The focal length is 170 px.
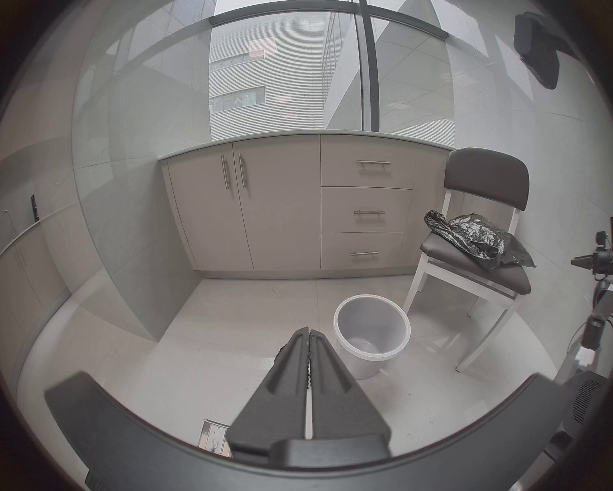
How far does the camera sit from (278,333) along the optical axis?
0.679 meters

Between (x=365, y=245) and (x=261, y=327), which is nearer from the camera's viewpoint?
(x=261, y=327)

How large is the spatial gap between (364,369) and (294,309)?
45.6 centimetres

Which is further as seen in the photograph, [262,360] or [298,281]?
[298,281]

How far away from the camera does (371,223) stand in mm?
779

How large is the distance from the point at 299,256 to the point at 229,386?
2.174ft

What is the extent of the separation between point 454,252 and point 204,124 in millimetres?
1547

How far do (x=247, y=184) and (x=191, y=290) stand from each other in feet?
2.415

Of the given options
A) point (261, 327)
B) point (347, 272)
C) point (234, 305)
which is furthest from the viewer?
point (347, 272)

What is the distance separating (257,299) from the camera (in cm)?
87.3

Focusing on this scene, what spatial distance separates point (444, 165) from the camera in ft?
2.043

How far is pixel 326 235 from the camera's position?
80.9cm

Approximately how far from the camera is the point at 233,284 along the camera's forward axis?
98.1 centimetres

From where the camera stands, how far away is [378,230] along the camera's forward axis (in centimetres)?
79.6

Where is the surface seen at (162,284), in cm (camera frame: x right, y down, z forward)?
(-71.5, 19.1, 64.5)

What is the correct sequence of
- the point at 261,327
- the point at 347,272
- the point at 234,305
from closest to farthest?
the point at 261,327, the point at 234,305, the point at 347,272

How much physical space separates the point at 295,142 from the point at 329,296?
0.765 m

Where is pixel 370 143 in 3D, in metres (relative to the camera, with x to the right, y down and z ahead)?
(0.268, -0.431, 0.603)

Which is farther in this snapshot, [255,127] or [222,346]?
[255,127]

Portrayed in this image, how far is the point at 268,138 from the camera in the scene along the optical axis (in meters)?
0.598

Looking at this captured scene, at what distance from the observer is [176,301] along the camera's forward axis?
0.735 m

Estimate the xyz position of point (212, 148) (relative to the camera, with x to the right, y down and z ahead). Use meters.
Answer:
(-0.415, -0.427, 0.603)

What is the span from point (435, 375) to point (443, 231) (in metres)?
0.553
